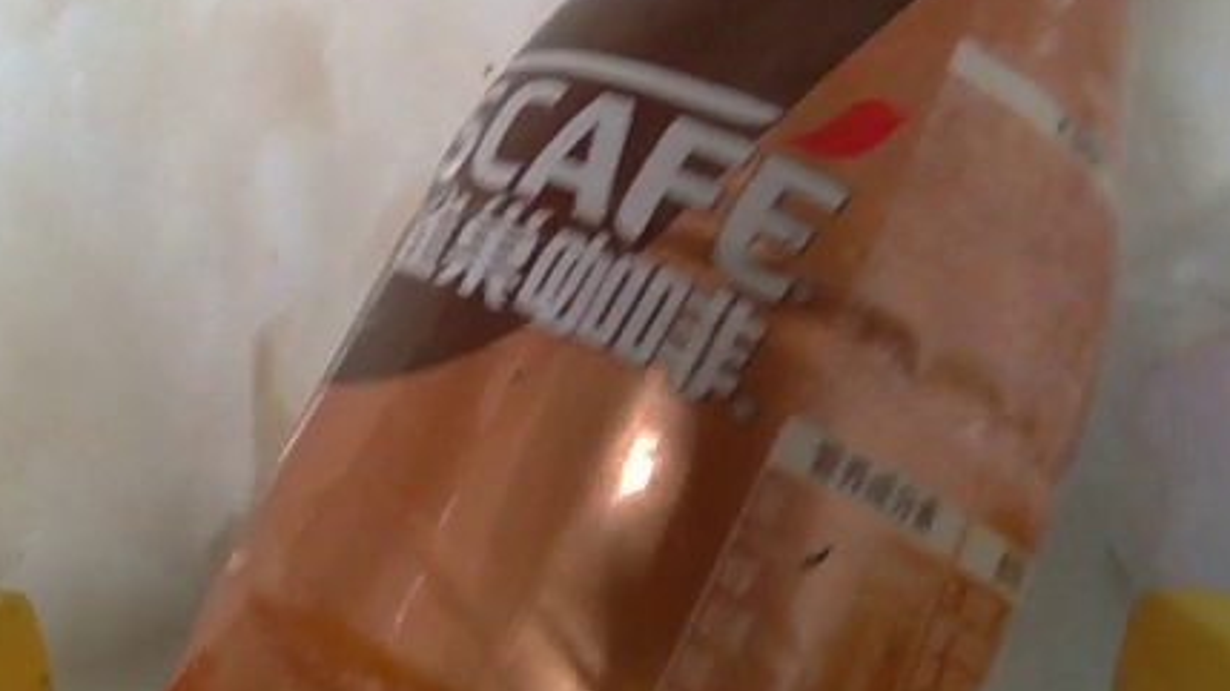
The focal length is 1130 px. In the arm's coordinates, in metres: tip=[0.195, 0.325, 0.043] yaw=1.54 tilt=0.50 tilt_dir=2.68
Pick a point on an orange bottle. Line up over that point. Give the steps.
Orange bottle: at (623, 580)
Where the gripper would land: (584, 647)
Offset right in the picture ≈ -0.002 m
Offset up in the picture ≈ 0.013 m
Picture right, in the arm's axes = (cos(yaw), sin(yaw)) = (cos(1.54), sin(1.54)) = (0.031, 1.000)
Picture up, in the arm's axes = (-sin(yaw), cos(yaw)) = (-1.000, 0.031)
Move = offset right * picture right + offset up * picture up = -0.002 * (0.031, 1.000) + 0.013 * (-1.000, 0.031) = (-0.013, -0.002) m
New position = tip + move = (0.195, 0.325) + (-0.013, -0.002) = (0.182, 0.323) m
Length of the move = sqrt((-0.013)^2 + (-0.002)^2) = 0.013 m
Lined up before the move (within 0.02 m)? 0.013 < 0.02, so yes
